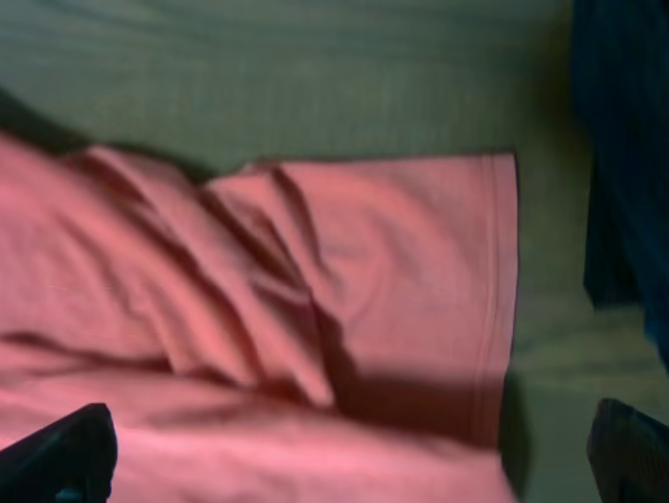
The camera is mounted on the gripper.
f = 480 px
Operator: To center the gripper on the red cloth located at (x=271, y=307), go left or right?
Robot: Left.
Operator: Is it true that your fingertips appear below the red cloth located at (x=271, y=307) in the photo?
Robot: Yes.
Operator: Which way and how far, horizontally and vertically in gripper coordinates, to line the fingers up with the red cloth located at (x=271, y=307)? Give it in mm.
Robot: 45 mm to the left, then 67 mm down.
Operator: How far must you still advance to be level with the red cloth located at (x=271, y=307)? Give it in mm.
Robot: 172 mm.
